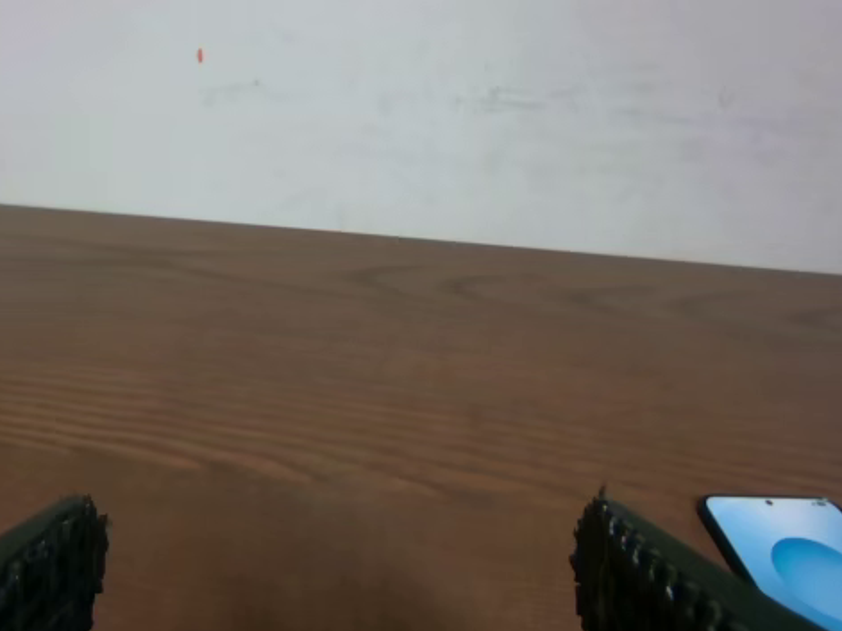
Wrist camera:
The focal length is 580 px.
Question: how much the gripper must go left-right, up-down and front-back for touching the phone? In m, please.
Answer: 0.22 right, 0.15 down and 0.14 forward

